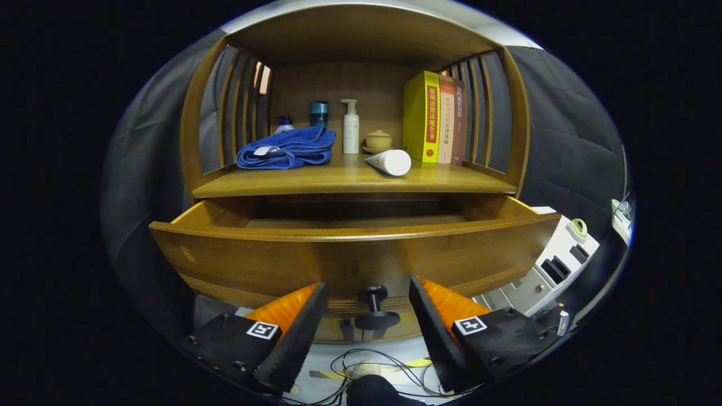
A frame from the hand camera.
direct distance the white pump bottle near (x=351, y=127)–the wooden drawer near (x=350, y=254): 47 cm
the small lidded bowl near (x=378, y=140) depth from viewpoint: 47 cm
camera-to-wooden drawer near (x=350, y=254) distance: 12 cm
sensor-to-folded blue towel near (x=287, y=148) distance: 31 cm
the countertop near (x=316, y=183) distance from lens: 22 cm
